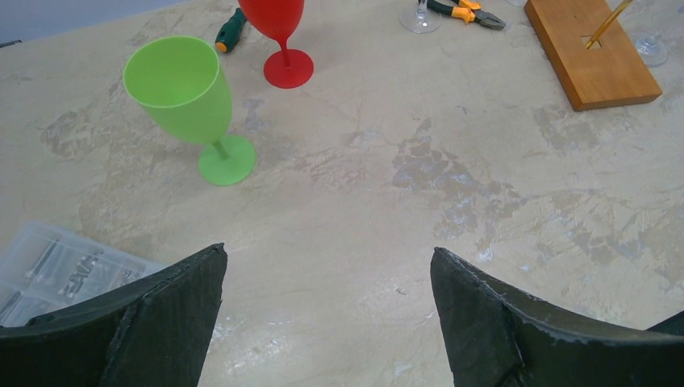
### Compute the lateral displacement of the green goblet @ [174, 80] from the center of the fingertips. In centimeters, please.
16.7 centimeters left.

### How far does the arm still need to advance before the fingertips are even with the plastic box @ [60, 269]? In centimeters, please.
Approximately 11.7 centimeters.

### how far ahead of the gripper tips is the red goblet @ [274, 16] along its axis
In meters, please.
Approximately 0.334 meters.

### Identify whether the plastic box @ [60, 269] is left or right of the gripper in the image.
Left.

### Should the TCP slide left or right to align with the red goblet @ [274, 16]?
Left.

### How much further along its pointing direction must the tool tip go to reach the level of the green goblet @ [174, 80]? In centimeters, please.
Approximately 24.1 centimeters.

